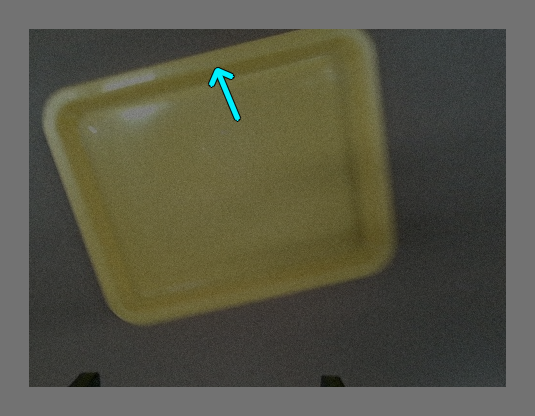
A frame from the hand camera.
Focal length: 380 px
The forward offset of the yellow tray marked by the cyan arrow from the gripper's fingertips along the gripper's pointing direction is 23.2cm.
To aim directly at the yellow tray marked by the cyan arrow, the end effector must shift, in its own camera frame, up.
